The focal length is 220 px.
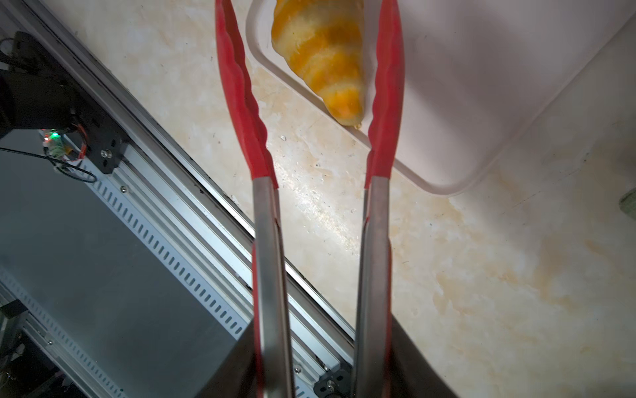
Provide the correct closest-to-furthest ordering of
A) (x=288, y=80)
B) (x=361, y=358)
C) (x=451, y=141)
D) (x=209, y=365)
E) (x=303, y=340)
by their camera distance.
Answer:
(x=361, y=358) < (x=451, y=141) < (x=288, y=80) < (x=303, y=340) < (x=209, y=365)

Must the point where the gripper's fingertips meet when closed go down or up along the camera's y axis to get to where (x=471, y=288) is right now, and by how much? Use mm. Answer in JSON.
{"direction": "down", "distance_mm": 44}

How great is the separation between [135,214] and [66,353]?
414 mm

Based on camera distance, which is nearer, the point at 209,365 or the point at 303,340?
the point at 303,340

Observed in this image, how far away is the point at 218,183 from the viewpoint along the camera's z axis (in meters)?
0.29

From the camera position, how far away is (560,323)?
0.752 feet

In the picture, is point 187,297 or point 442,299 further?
point 187,297

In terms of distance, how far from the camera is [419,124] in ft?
0.71

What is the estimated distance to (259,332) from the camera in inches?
2.72

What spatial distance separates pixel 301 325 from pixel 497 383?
0.24m

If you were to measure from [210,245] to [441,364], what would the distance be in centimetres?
33.1

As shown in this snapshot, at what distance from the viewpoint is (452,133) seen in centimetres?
21.3

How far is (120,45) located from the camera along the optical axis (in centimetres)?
27.8

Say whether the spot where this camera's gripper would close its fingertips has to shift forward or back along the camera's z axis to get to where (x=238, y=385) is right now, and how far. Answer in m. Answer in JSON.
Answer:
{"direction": "back", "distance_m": 0.033}

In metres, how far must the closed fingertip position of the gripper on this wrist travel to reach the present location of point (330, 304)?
0.22

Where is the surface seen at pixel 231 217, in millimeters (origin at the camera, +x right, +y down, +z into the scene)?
(-121, 27, 303)

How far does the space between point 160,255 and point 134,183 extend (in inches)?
4.18

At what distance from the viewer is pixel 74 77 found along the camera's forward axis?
0.30 metres

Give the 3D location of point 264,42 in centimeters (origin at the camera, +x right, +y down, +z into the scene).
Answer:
(-5.9, -15.1, 23.6)

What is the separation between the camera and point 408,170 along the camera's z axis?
23.0cm

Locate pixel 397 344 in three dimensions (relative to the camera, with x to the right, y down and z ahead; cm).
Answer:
(2.6, 4.6, 7.4)

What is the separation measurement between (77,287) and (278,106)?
502 millimetres

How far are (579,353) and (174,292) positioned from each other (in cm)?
51.6

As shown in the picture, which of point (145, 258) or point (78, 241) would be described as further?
point (78, 241)

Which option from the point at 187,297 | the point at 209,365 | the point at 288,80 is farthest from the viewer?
the point at 209,365

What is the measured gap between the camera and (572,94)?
7.33 inches

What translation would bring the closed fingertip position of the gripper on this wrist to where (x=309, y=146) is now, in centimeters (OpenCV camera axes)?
(-1.2, -10.2, 15.5)
